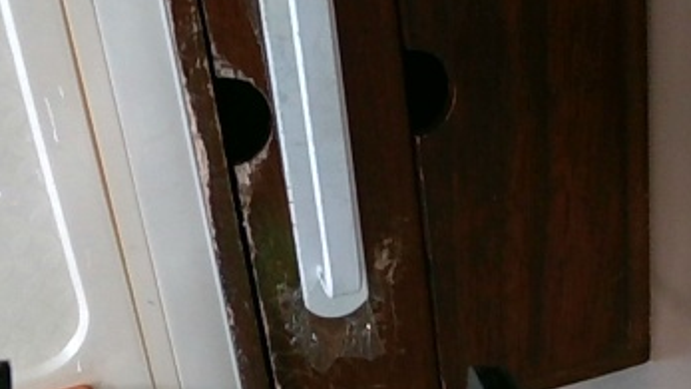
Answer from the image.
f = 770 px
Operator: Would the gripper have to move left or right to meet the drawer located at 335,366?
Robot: right
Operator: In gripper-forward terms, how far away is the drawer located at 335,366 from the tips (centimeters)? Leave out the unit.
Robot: 19.6
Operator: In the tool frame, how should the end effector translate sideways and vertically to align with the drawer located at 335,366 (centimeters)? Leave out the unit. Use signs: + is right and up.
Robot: (3.5, -11.7)
